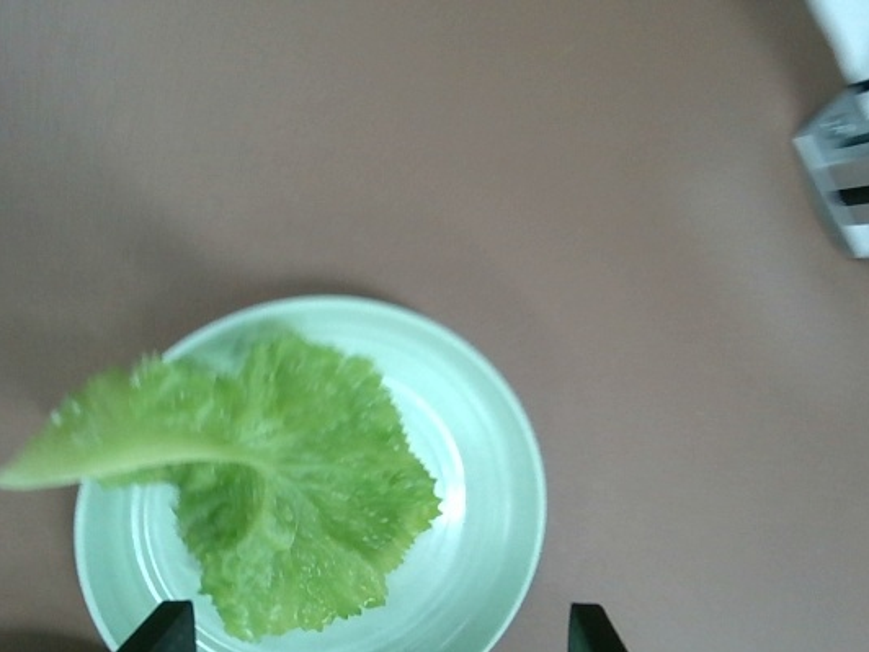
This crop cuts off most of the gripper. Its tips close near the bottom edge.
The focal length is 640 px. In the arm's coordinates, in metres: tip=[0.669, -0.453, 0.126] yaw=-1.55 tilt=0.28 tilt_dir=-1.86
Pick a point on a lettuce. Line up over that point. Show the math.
Lettuce: pixel (306, 497)
Going straight down, the gripper lands at: (327, 501)
Gap right in the image ~ -0.009 m
Gap up in the image ~ 0.003 m
Image right, in the arm's axes = (cos(yaw), sin(yaw)) = (cos(-1.55), sin(-1.55)) = (0.021, -1.000)
Image up, in the arm's axes = (-sin(yaw), cos(yaw)) = (1.000, 0.021)
Move = gap right * image right + gap up * image up = -0.009 * (0.021, -1.000) + 0.003 * (1.000, 0.021) = (0.003, 0.009) m
Goal = tip + move = (0.669, -0.453) + (0.003, 0.009) = (0.672, -0.444) m
Length of the move = sqrt(0.003**2 + 0.009**2) = 0.009 m
Lined up to begin with (within 0.02 m)? 0.009 < 0.02, so yes
